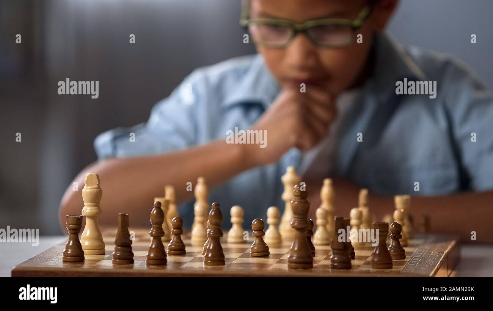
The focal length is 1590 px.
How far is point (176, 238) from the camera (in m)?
1.626
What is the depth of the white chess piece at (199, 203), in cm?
181.0
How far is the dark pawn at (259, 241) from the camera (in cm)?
161.7
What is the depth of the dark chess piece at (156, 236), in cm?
155.5
